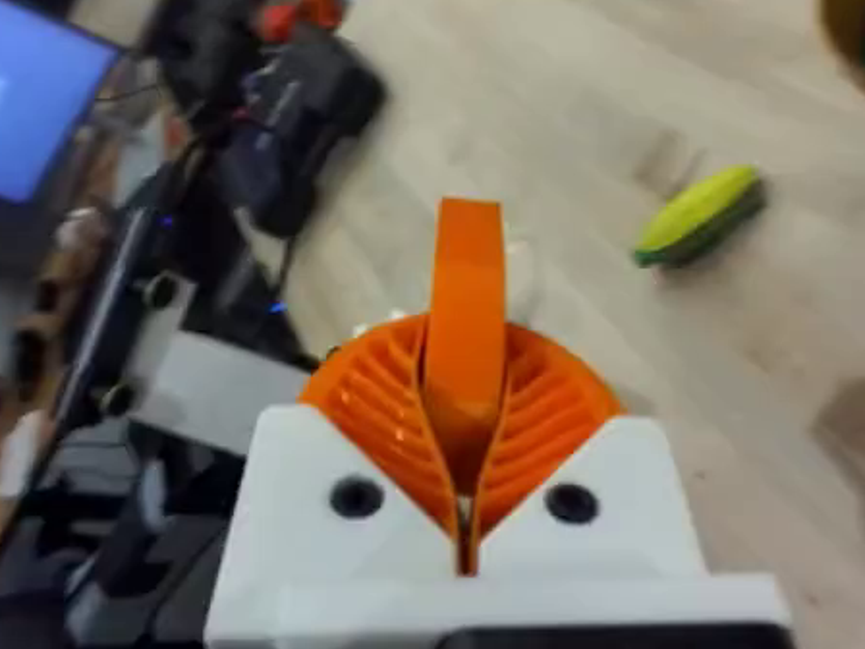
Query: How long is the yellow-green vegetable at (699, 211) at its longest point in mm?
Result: 96 mm
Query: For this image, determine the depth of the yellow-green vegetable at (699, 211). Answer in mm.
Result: 459 mm
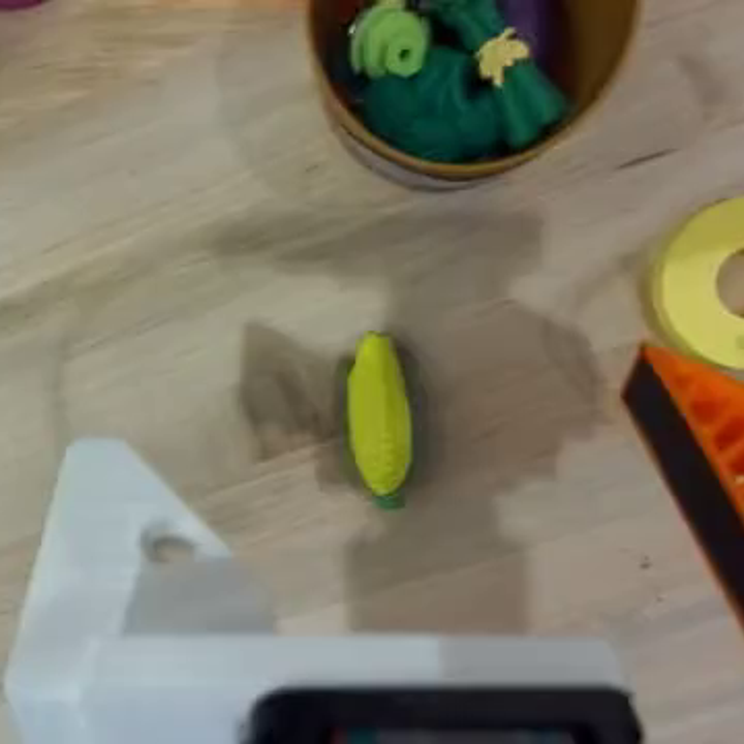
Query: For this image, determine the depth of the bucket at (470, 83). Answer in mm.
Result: 371 mm
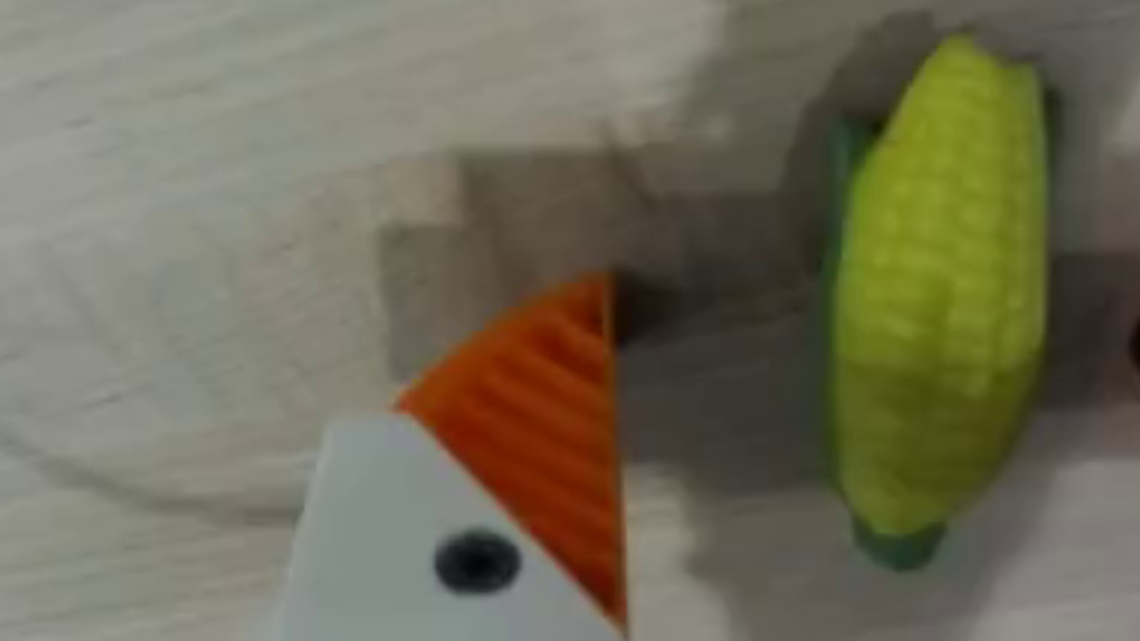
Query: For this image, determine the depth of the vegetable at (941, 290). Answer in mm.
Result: 166 mm
